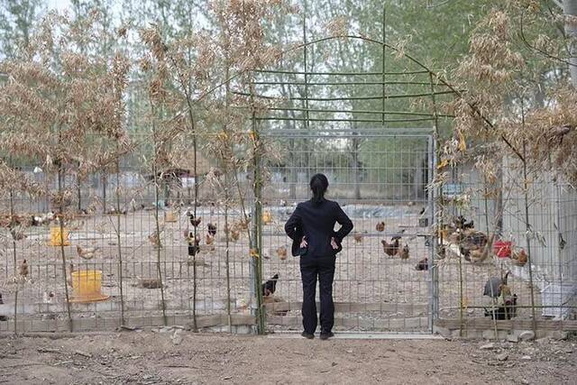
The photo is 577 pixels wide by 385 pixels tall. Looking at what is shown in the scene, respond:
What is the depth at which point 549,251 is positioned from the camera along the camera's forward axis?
328 inches

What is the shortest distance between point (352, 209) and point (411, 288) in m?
1.55

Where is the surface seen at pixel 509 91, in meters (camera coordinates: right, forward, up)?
(2.26, 6.69, 1.03)

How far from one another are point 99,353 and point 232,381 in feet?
5.36

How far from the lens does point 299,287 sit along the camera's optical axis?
10.7 meters

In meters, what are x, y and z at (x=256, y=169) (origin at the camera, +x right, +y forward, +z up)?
(-0.34, 7.01, 0.25)

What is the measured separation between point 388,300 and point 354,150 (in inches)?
105

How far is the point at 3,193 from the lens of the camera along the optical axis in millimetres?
7020

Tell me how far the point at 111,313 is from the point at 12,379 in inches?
82.9

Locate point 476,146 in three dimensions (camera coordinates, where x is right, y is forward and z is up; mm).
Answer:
(1979, 6895, 484)

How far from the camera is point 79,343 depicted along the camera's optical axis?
677cm

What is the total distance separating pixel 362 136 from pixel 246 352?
256cm

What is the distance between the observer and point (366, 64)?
2773 cm

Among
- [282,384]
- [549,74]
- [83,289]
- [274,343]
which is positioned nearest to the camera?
[282,384]

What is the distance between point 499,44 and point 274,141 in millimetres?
2478

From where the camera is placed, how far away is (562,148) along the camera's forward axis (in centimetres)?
637

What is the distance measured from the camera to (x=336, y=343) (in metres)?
6.79

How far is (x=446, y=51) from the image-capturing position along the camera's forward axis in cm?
1595

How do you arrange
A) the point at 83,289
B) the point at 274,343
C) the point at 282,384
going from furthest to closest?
the point at 83,289 → the point at 274,343 → the point at 282,384

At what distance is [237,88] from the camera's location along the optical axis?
699 cm

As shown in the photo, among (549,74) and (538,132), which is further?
(549,74)

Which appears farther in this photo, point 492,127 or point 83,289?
point 83,289
